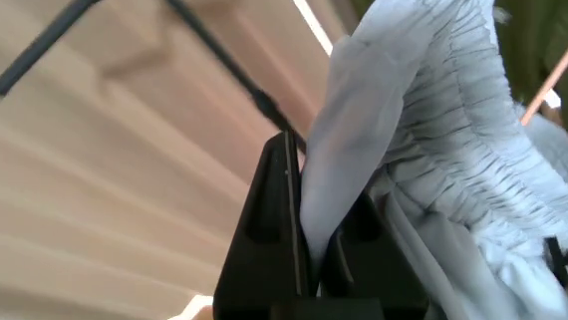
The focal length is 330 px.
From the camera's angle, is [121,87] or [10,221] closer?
[121,87]

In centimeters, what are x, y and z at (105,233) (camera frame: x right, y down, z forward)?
(-55.2, 22.7, 98.2)

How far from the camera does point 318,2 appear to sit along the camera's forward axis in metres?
0.610

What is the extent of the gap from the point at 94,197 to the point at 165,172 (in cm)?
20.5

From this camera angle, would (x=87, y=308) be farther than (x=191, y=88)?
Yes

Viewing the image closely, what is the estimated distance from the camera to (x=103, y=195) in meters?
0.874

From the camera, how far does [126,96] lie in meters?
0.650

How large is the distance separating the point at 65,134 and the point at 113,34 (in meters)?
0.279

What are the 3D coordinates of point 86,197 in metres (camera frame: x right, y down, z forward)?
(-0.538, 0.103, 0.864)

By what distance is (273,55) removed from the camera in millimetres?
743

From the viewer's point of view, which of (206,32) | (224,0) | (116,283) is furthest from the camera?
(116,283)

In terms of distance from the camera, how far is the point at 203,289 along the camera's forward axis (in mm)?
1394

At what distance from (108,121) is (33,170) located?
234mm

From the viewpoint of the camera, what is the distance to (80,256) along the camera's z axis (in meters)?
1.025

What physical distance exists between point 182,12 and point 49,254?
949 mm

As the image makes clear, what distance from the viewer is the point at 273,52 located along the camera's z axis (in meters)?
0.734

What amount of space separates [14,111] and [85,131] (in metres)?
0.134

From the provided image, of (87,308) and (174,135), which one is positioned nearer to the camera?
(174,135)

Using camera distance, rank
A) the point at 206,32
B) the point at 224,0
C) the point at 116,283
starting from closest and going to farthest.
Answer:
1. the point at 206,32
2. the point at 224,0
3. the point at 116,283

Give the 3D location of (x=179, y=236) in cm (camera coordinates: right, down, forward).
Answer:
(-35.5, 25.9, 109.4)

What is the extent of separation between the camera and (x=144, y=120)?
730 mm

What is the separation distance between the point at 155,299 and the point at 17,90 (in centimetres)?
102.0

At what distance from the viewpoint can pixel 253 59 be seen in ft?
2.395
